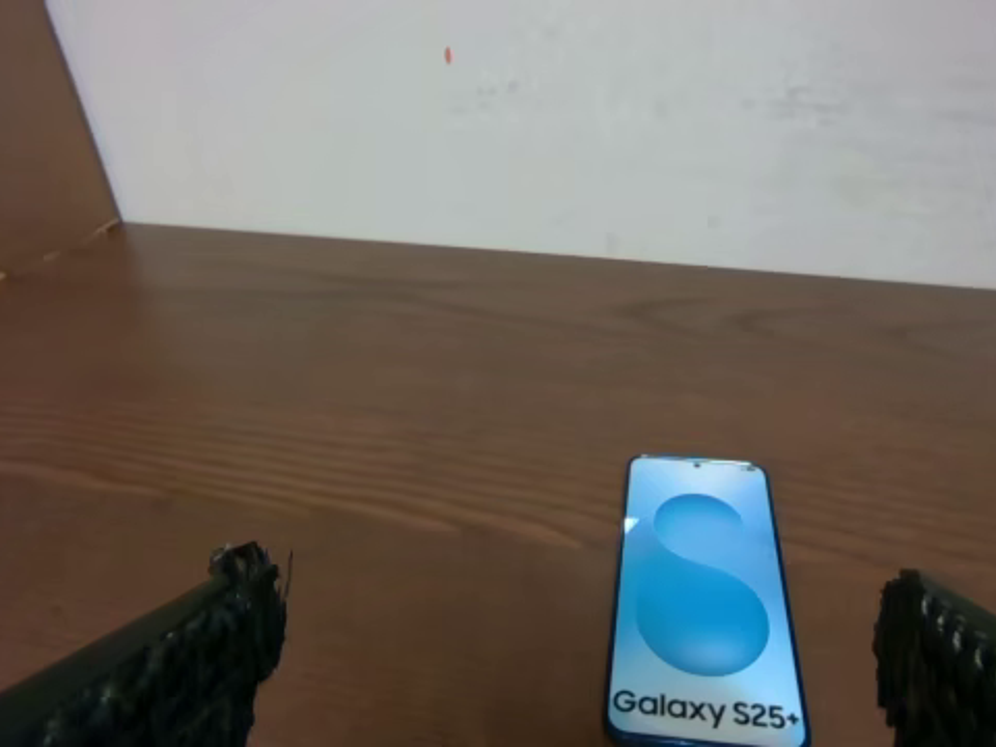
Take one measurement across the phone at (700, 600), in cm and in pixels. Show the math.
True size ~ 7.3 cm
Edge pixels: (616, 599), (784, 601)
Size in the image = sqrt((784 - 616)**2 + (601 - 599)**2) = 168 px
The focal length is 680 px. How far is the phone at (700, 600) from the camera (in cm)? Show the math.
Depth = focal length * true size / size in the image = 680 * 7.3 / 168 = 29.5 cm
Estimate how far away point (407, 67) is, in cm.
56.1
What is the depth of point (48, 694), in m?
0.06
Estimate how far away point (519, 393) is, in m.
0.44
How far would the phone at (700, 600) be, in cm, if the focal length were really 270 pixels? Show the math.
Depth = focal length * true size / size in the image = 270 * 7.3 / 168 = 11.7 cm
